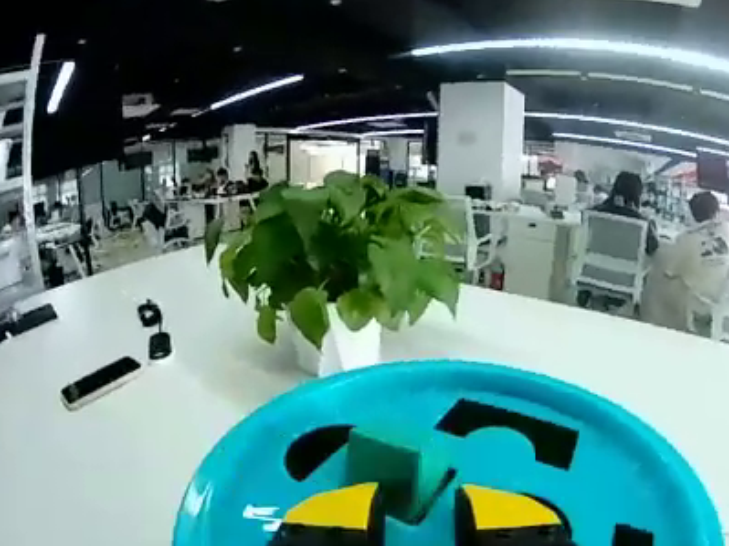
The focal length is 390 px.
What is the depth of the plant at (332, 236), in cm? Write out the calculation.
True span ≈ 17.7 cm
Endpoints: (321, 186), (353, 328)
Span in pixels = √((353 − 321)² + (328 − 186)²) = 146 px
Depth = focal length × true span ÷ span in pixels = 390 × 17.7 ÷ 146 = 47.3 cm
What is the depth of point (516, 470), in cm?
14.2
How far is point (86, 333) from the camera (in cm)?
67.4
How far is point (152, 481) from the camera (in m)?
0.334
